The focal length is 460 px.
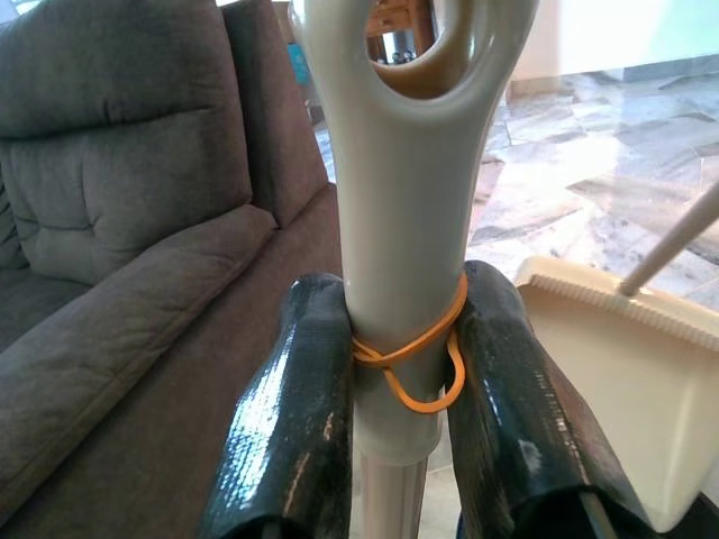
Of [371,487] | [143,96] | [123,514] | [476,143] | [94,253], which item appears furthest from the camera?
[94,253]

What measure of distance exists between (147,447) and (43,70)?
0.682 meters

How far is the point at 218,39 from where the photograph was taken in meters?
0.774

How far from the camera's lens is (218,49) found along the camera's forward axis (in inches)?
30.45

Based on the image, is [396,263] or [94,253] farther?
[94,253]

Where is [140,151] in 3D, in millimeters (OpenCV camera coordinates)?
(-387, -201, 798)

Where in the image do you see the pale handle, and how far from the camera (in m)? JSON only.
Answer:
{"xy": [402, 258], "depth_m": 0.069}

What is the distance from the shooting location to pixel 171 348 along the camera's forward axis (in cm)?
67.4

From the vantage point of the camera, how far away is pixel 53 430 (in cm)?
53.4

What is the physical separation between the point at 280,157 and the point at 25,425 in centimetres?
57.2

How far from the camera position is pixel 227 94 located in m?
0.792

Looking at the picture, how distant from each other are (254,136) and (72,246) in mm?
468

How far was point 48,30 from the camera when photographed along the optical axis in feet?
2.555

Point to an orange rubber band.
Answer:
(420,340)

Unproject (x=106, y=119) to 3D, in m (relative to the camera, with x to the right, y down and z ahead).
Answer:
(-0.457, -0.261, 0.814)

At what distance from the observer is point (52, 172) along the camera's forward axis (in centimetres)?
93.3

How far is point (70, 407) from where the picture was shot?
1.814ft

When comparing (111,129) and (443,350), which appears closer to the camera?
(443,350)

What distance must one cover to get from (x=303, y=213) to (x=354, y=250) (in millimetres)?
872
